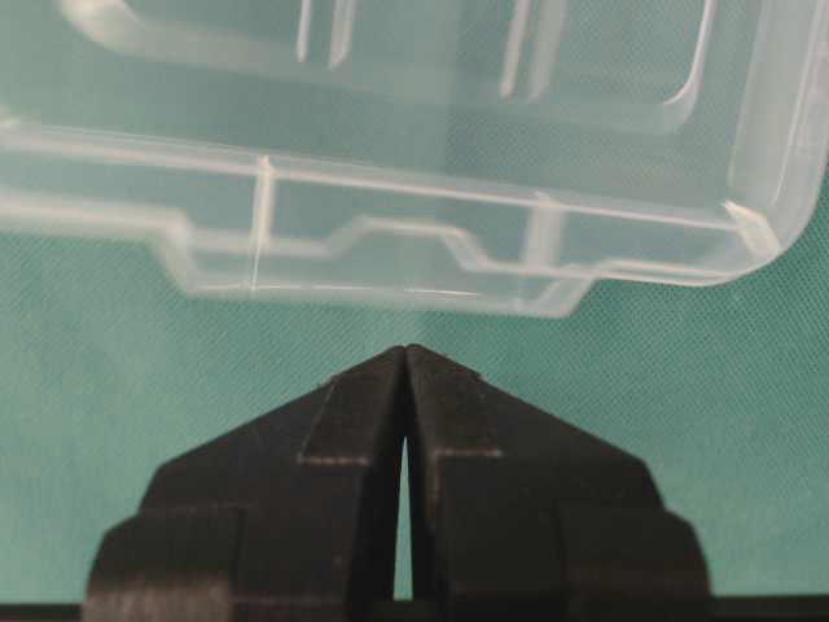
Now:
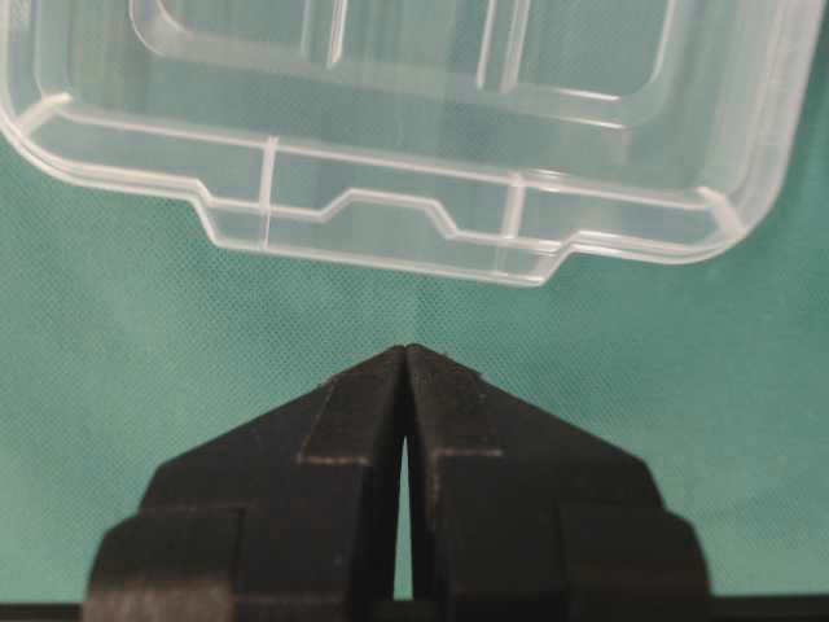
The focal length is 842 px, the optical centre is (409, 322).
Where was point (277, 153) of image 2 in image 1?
[273, 178]
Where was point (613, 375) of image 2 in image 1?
[632, 406]
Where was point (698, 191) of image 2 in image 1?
[731, 209]
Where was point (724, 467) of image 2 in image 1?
[750, 503]
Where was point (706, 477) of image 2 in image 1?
[731, 514]
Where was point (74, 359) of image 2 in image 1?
[58, 391]
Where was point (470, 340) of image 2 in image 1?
[480, 370]
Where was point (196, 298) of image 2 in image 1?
[187, 327]
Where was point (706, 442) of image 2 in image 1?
[731, 477]
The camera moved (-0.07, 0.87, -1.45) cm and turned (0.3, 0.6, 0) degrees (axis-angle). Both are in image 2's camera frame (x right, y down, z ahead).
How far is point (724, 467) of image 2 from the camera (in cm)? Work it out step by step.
Match in image 1: (750, 503)
Lens distortion: small
With the camera's turn undone = (750, 503) rotated by (-0.3, -0.6, 0) degrees = (740, 507)
Shift in y = 507 − 467 = 40 px
Pixels from centre = 507 − 322 = 185 px
Depth = (focal length × move down − pixels from centre × move ahead) / shift = (842 × 0.87 − 185 × (-1.45)) / 40 = (732.54 − (-268.25)) / 40 = 1000.79 / 40 = 25.0 cm
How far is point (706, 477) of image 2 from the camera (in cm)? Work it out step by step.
Match in image 1: (731, 514)
Lens distortion: small
With the camera's turn undone = (731, 514) rotated by (-0.3, -0.6, 0) degrees = (721, 518)
Shift in y = 518 − 477 = 41 px
Pixels from centre = 518 − 322 = 196 px
Depth = (focal length × move down − pixels from centre × move ahead) / shift = (842 × 0.87 − 196 × (-1.45)) / 41 = (732.54 − (-284.2)) / 41 = 1016.74 / 41 = 24.8 cm
